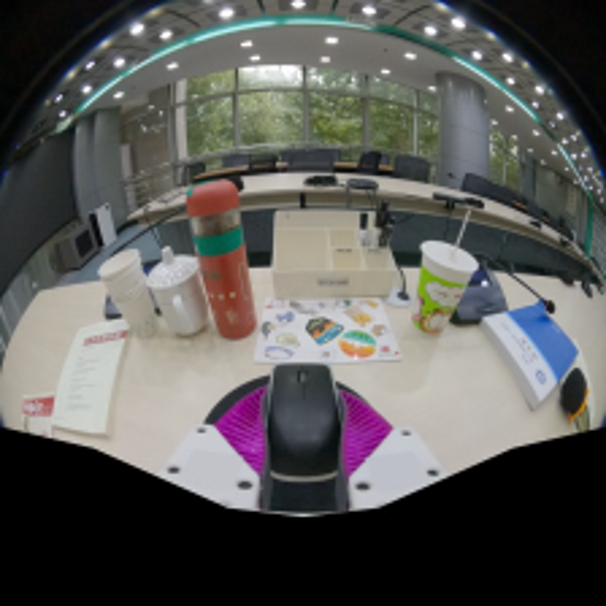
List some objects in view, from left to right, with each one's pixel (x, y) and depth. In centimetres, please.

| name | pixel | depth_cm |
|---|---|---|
| white paper cup | [136, 309] | 31.1 |
| white ceramic mug | [177, 285] | 28.5 |
| black office chair | [196, 169] | 349.6 |
| red thermos bottle | [215, 215] | 24.2 |
| black office chair | [231, 160] | 338.2 |
| black office chair | [266, 163] | 226.4 |
| beige desk organizer | [315, 252] | 43.0 |
| black office chair | [317, 160] | 207.1 |
| sticker sheet | [328, 328] | 36.6 |
| black office chair | [369, 163] | 223.9 |
| black office chair | [417, 169] | 230.3 |
| green and white paper cup | [445, 274] | 26.7 |
| black office chair | [477, 185] | 229.6 |

